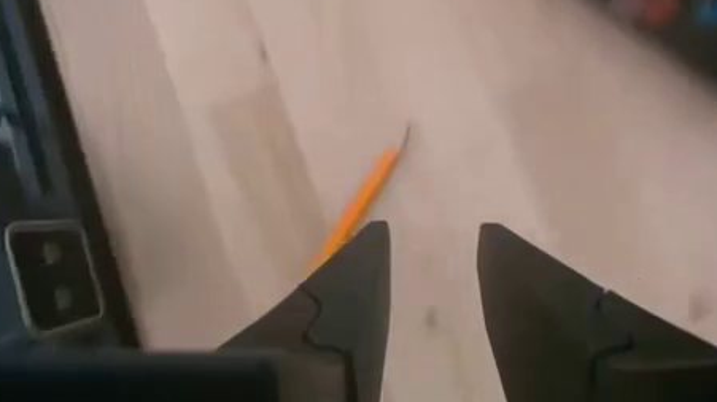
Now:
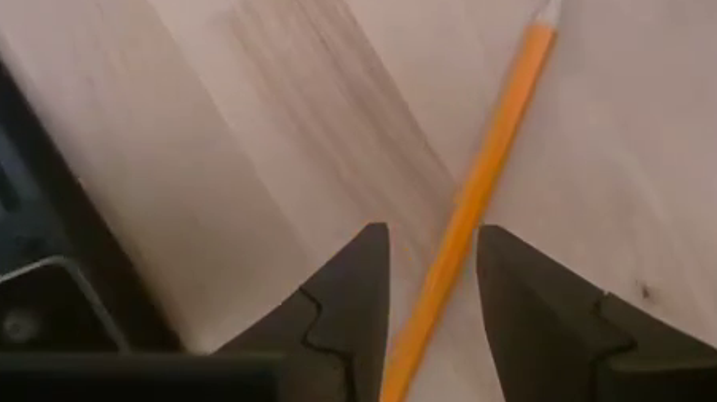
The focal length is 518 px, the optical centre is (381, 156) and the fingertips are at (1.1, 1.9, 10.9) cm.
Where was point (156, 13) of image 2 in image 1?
[176, 95]
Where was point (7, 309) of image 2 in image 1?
[44, 242]
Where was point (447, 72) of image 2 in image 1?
[337, 163]
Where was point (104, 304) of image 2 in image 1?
[94, 269]
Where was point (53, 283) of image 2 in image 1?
[68, 237]
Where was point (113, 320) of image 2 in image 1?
[99, 283]
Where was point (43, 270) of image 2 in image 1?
[62, 231]
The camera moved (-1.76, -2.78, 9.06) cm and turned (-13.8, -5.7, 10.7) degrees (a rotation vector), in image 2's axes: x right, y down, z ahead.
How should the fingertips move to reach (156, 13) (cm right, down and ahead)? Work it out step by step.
In image 1: (176, 95)
Lens distortion: small
Corrected for the turn = (176, 95) rotated by (13.8, 5.7, -10.7) degrees = (205, 4)
Disparity in x = 205 - 156 = 49 px
Pixels from centre = 205 - 381 = -176 px
Depth = (focal length * move right - pixels from centre * move ahead) / disparity = (518 * (-1.76) - (-176) * 9.06) / 49 = (-911.68 - (-1594.56)) / 49 = 682.88 / 49 = 13.9 cm
Right of the camera = (x - centre x) * depth / focal length = (156 - 381) * 13.9 / 518 = -6.0 cm
Down from the camera = (y - centre y) * depth / focal length = (13 - 156) * 13.9 / 518 = -3.8 cm
From the fingertips = (right, down, depth) - fingertips = (-6.0, -3.8, 13.9) - (1.1, 1.9, 10.9) = (-7.1, -5.7, 3.0) cm
Between the fingers? no
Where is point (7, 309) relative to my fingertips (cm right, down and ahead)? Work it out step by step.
In image 1: (44, 242)
Lens distortion: small
Corrected for the turn = (44, 242) rotated by (13.8, 5.7, -10.7) degrees = (128, 168)
Disparity in y = 168 - 309 = -141 px
Pixels from centre = 168 - 156 = 12 px
Depth = (focal length * move down - pixels from centre * move ahead) / disparity = (518 * (-2.78) - 12 * 9.06) / (-141) = (-1440.04 - 108.72) / (-141) = -1548.76 / (-141) = 11.0 cm
Right of the camera: about -8.1 cm
Down from the camera: about 3.3 cm
From the fingertips = (right, down, depth) - fingertips = (-8.1, 3.3, 11.0) - (1.1, 1.9, 10.9) = (-9.2, 1.4, 0.1) cm
Between the fingers? no
